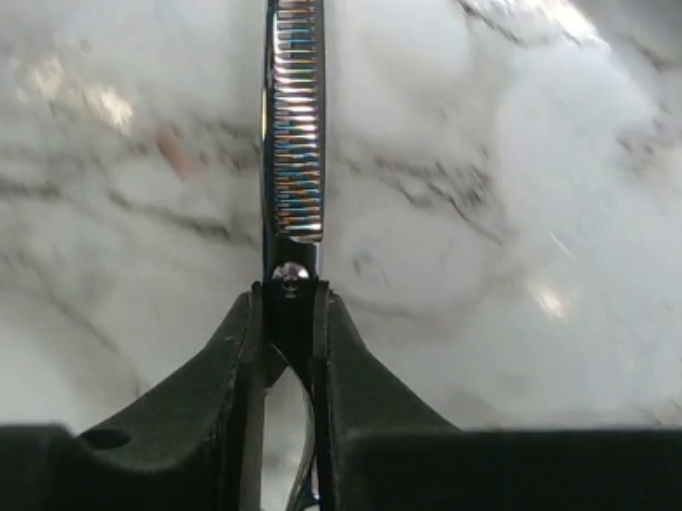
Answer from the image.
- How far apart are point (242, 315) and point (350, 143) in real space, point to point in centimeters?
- 4.6 cm.
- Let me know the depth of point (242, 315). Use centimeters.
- 13.0 cm.
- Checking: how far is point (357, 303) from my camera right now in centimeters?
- 16.5 cm.
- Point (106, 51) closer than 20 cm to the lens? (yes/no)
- Yes.
